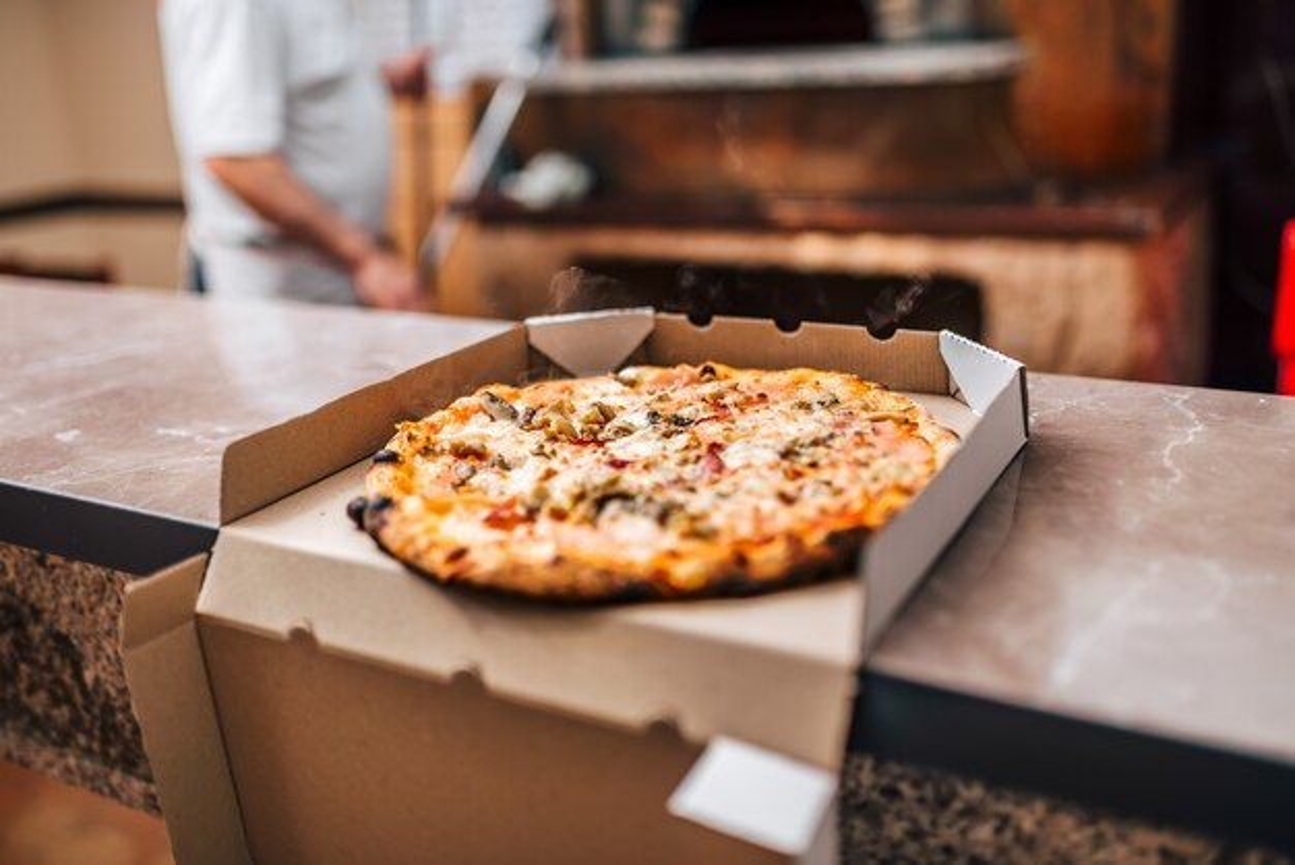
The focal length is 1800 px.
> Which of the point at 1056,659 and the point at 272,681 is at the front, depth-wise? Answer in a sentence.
Of the two, the point at 1056,659 and the point at 272,681, the one nearest the camera is the point at 1056,659.
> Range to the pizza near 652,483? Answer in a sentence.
In camera coordinates, the pizza near 652,483 has a depth of 34.8 inches.
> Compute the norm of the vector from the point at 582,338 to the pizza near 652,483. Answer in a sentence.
As the crow flies, the point at 582,338 to the pizza near 652,483 is 10.5 inches.
